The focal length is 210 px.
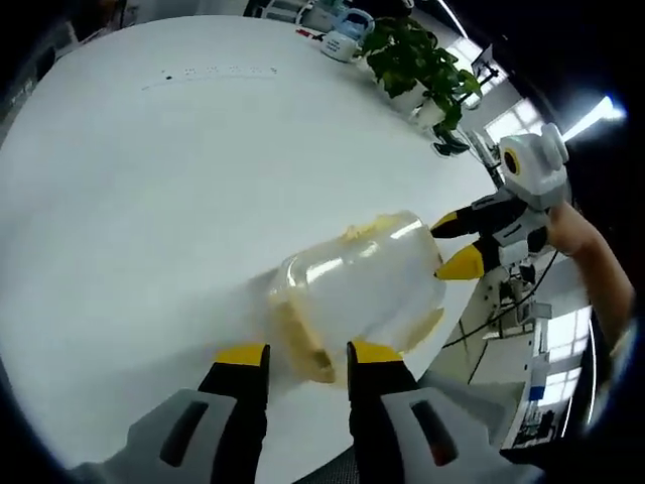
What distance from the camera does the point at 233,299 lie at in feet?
0.56

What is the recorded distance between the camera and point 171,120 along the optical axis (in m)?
0.19

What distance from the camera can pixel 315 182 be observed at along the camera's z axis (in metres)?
0.26

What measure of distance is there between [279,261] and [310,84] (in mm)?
379

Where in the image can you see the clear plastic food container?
[355, 293]

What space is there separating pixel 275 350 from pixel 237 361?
0.10m

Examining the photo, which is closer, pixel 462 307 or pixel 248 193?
pixel 248 193

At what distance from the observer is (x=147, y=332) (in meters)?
0.12

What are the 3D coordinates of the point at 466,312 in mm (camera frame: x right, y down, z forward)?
(1525, 699, 1724)

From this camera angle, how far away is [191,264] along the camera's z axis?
163 millimetres

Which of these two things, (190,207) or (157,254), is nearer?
(157,254)

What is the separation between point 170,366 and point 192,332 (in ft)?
0.13

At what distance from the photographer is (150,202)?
15.7 centimetres

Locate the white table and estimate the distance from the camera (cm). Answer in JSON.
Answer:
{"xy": [150, 192], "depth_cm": 15.9}

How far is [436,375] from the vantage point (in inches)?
9.58

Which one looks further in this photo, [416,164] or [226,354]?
[416,164]

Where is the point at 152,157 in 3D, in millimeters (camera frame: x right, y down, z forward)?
(-180, -94, 168)

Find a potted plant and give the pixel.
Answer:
(418, 67)

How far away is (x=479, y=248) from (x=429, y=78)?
1.647 feet

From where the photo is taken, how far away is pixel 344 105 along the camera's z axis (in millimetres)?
374
